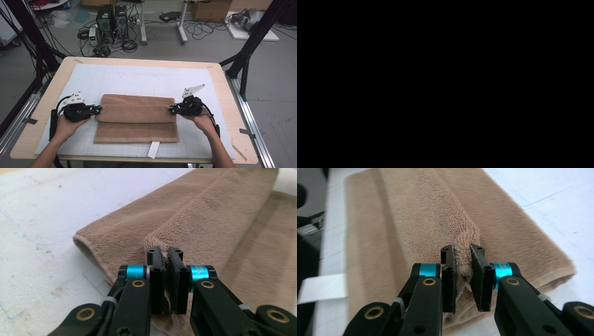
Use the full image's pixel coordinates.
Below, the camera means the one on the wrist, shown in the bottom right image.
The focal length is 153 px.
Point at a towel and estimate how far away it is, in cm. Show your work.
Pixel: (413, 213)
Edge pixels: (346, 252), (562, 252)
Size in pixels = 562 - 346 = 216 px
True size ≈ 25.3 cm
Distance from the camera = focal length * true size / size in pixels = 153 * 25.3 / 216 = 17.9 cm
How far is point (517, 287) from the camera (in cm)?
6.5
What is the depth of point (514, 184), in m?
0.224
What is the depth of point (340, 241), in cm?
23.2
